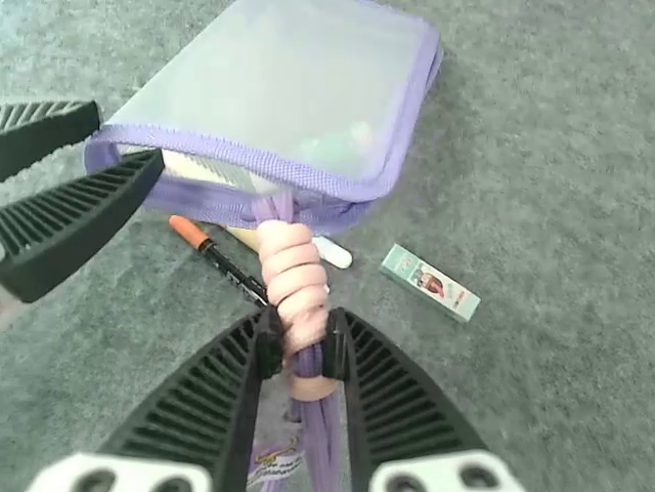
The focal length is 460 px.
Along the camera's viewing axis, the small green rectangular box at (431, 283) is 267mm out.
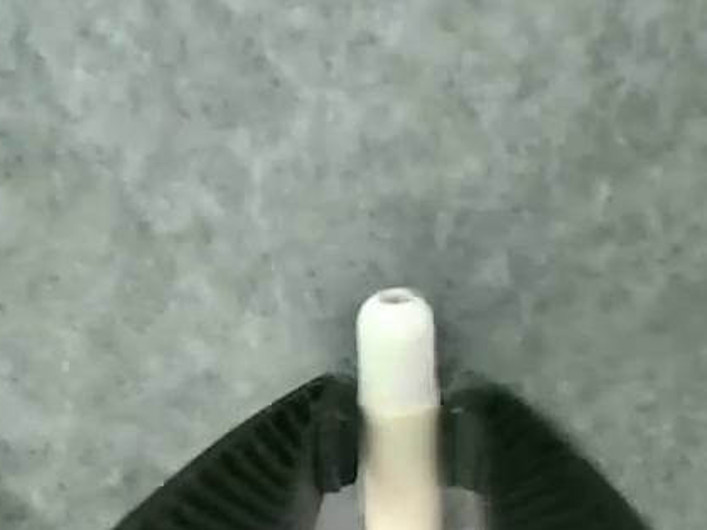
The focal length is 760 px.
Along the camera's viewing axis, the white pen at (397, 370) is 103mm out.
